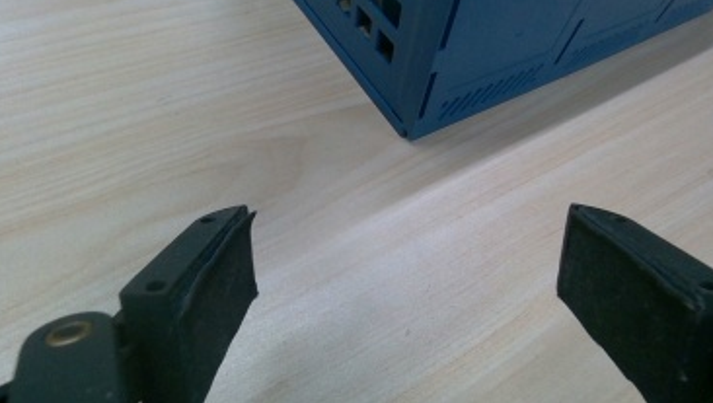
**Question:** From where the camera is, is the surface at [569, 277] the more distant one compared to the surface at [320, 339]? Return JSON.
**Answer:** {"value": false}

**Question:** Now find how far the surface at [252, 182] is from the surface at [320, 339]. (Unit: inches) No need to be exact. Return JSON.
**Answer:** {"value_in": 3}

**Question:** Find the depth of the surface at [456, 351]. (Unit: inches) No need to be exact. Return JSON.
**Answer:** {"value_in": 6}

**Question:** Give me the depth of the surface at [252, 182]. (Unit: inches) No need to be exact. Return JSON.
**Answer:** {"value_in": 7}

